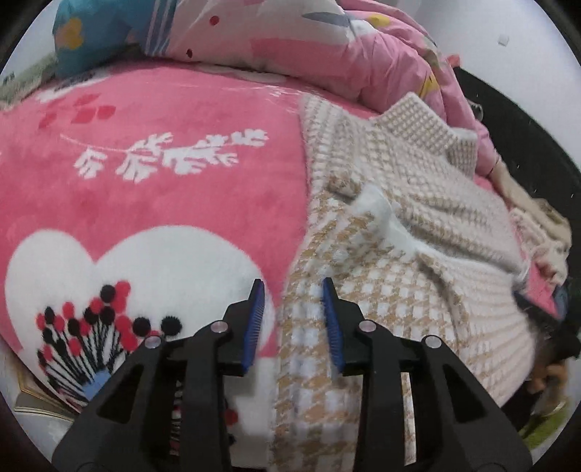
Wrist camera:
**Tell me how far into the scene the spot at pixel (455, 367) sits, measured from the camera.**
2.0 in

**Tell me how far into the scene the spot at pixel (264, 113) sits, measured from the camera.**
9.5 in

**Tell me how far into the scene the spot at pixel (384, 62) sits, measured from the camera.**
13.0 in

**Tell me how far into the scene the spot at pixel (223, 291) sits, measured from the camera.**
4.4 in

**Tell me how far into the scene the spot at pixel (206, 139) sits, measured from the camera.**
7.2 in

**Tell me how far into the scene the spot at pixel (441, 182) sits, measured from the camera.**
8.2 in

